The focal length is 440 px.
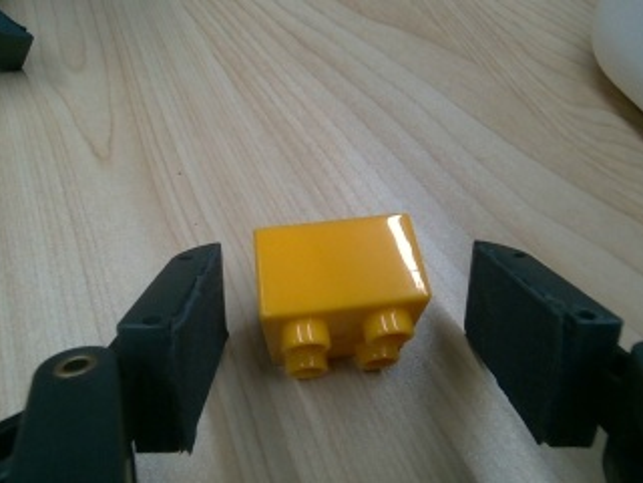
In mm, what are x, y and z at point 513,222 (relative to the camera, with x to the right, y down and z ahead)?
(55, -5, 126)

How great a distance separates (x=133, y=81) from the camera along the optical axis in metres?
0.155

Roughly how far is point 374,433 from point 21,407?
0.080 meters

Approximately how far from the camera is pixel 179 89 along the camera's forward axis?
153mm

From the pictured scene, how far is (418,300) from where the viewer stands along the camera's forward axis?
0.082 metres

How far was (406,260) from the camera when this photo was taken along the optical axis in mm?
85

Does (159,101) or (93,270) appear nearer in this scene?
(93,270)

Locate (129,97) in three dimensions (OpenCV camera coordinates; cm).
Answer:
(-6.7, -5.0, 15.1)

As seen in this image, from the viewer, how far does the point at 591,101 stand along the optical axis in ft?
0.503

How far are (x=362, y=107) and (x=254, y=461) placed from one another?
0.112 m

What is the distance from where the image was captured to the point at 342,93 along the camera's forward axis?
0.502 ft

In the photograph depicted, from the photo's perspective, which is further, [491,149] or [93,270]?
[491,149]

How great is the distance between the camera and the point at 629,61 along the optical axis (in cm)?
13.6

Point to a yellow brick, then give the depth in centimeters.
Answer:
[340,280], 8.3 centimeters

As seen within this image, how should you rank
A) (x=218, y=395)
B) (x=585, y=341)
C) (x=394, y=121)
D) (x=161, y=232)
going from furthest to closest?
(x=394, y=121)
(x=161, y=232)
(x=218, y=395)
(x=585, y=341)

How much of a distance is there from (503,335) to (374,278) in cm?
2.5

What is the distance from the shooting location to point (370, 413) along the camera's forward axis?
99 millimetres

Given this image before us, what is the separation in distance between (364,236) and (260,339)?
39mm
